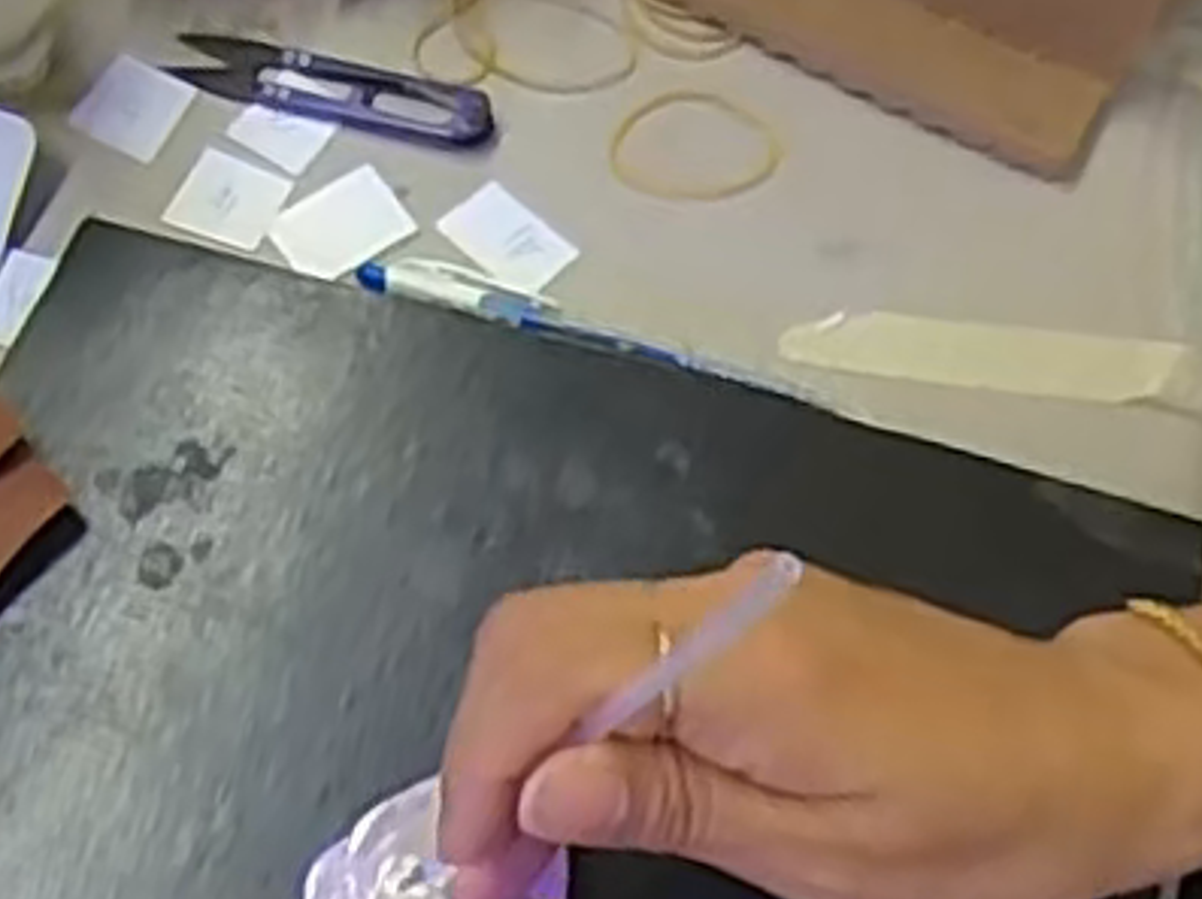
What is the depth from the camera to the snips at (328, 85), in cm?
51.4
